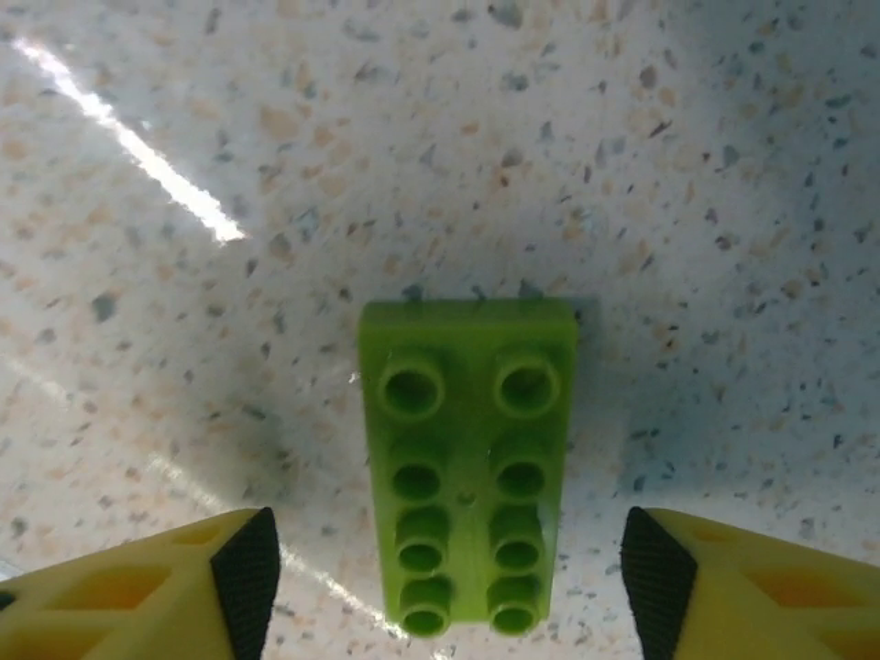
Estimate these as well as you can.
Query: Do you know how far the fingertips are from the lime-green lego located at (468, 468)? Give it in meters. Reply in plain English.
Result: Straight-line range from the fingertips to the lime-green lego located at (468, 468): 0.016m.
